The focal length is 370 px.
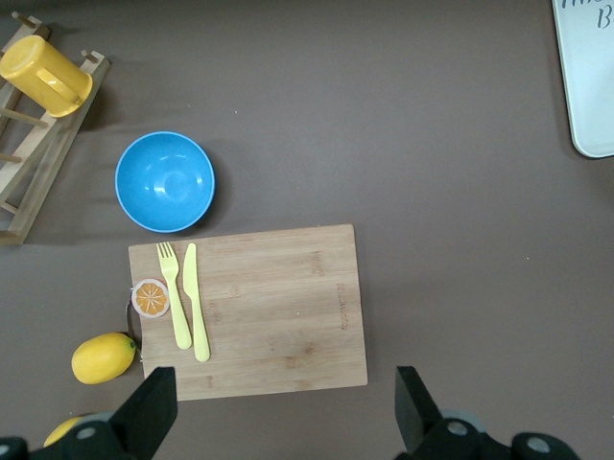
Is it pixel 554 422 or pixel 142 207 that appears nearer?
pixel 142 207

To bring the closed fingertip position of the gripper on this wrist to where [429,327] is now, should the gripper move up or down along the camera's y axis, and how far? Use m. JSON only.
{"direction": "down", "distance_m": 0.076}

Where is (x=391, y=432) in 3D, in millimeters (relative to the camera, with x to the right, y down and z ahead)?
(123, 299, 556)

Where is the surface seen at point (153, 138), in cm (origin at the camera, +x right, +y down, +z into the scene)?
(-20.9, -12.8, 49.5)

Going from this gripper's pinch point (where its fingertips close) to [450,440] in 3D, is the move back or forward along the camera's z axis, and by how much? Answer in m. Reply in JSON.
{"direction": "back", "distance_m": 0.066}

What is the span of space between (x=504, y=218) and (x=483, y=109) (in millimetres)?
161

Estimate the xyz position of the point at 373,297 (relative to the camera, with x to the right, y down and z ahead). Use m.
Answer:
(0.094, 0.093, 0.548)

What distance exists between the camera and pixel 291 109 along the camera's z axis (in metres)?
0.539

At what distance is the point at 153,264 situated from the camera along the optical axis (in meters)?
0.538

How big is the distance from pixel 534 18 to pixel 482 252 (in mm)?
342

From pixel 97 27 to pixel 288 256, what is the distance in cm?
43.6

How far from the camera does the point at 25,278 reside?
21.99 inches

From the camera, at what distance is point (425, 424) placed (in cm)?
11.2

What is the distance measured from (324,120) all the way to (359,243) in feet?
0.613

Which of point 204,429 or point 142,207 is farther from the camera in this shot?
point 204,429

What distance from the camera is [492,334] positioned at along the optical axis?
1.794 ft

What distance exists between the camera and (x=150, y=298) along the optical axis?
0.537 m

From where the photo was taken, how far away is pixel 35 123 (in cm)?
48.0

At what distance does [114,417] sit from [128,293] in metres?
0.489

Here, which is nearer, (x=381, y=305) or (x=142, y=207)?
(x=142, y=207)

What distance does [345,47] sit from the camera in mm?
533

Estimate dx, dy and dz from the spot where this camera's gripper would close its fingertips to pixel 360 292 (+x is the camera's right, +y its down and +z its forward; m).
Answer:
(0.082, 0.022, 0.372)

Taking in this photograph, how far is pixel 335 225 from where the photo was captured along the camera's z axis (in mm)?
532

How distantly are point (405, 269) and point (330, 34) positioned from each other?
0.359m

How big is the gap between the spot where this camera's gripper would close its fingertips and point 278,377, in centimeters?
40.9
